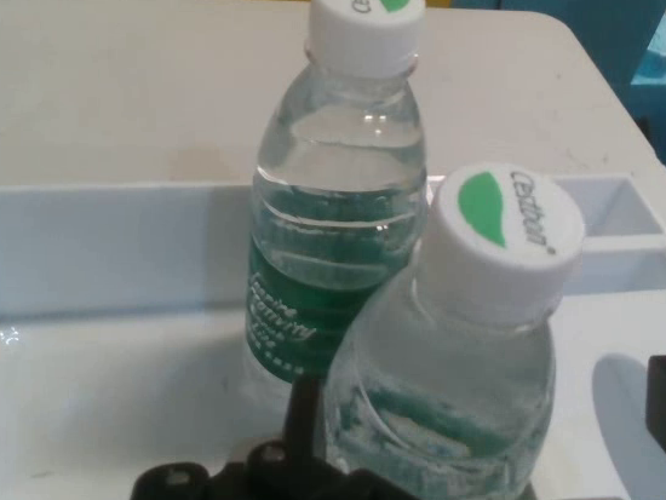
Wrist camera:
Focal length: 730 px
From the lens, the spot at x=636, y=317 is about twenty-nine centimetres away.
From the viewpoint of this photo, the spot at x=176, y=114 is forty-seven centimetres away.
Of the two, the spot at x=618, y=216 and the spot at x=623, y=366, the farther is the spot at x=618, y=216.
Judging by eye, the spot at x=112, y=392 is thirty-two centimetres from the camera.
